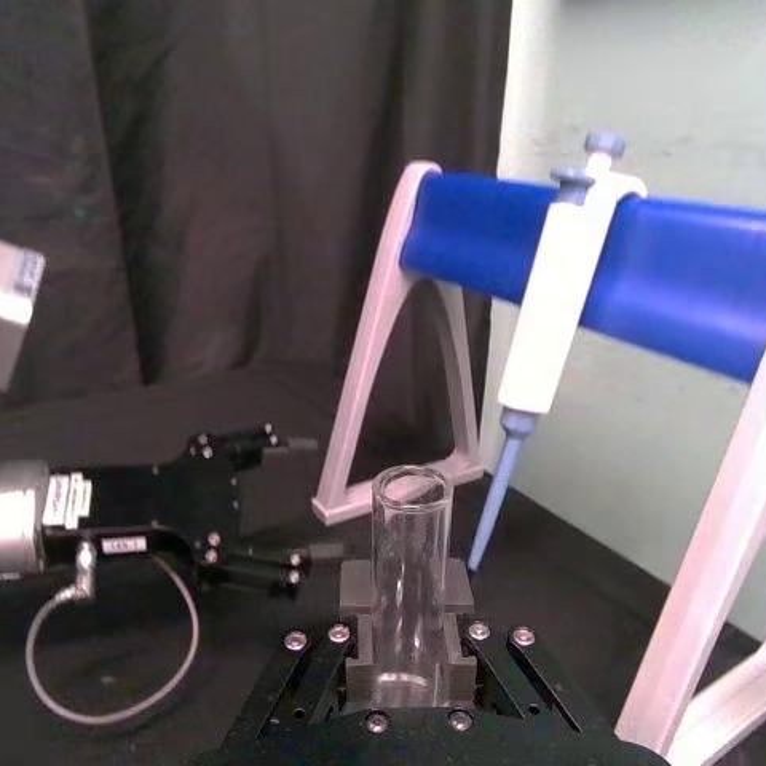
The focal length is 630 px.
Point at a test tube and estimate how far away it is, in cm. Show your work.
Position in the image: (410, 493)
Endpoints: (374, 587), (444, 587)
Span in pixels = 444 - 374 = 70 px
Physical span: about 1.6 cm
Depth = focal length * physical span / span in pixels = 630 * 1.6 / 70 = 14.4 cm
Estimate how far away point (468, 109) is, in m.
0.77
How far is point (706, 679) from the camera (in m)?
0.38
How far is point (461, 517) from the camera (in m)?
0.53
